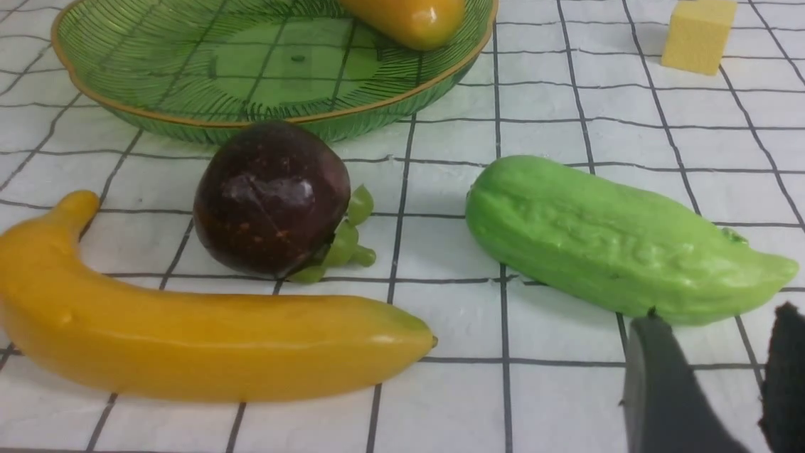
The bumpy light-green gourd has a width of 5.0 cm.
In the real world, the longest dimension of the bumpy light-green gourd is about 12.0 cm.
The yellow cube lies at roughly 38.9 cm from the camera.
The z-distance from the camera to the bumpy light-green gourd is 24.5 cm.
